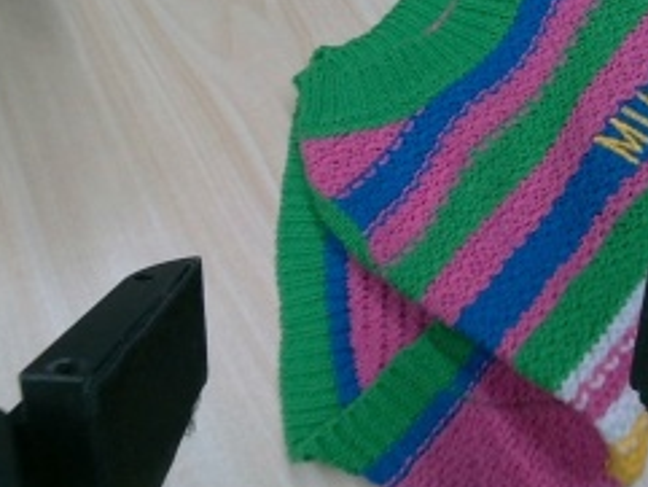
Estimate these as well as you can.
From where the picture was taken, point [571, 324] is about 15 cm away.
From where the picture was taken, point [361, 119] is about 19 cm away.
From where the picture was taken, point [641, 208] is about 16 cm away.
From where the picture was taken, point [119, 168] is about 22 cm away.
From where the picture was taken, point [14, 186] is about 23 cm away.
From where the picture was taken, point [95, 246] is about 21 cm away.
